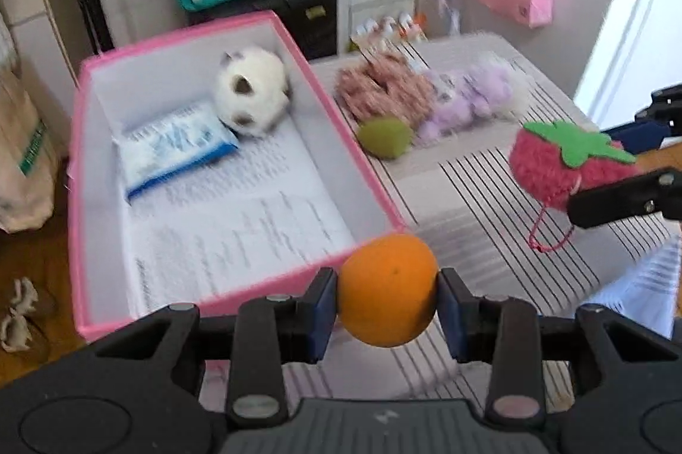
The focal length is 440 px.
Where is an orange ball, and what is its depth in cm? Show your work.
Pixel: (388, 279)
Edge pixels: (382, 347), (391, 235)
Size in the image = √((391 - 382)² + (347 - 235)²) = 112 px
Physical size ≈ 4.0 cm
Depth = focal length · physical size / size in the image = 440 · 4.0 / 112 = 15.7 cm
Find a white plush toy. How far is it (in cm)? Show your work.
Pixel: (253, 78)
Edge pixels: (246, 134), (259, 47)
Size in the image = √((259 - 246)² + (134 - 47)²) = 88 px
Physical size ≈ 8.4 cm
Depth = focal length · physical size / size in the image = 440 · 8.4 / 88 = 42.0 cm
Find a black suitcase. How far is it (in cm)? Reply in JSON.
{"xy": [306, 3], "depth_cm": 96.4}
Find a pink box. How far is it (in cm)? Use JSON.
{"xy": [128, 86], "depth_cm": 38.9}
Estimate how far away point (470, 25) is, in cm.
132.1
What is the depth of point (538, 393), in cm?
6.2
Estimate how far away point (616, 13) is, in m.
0.86
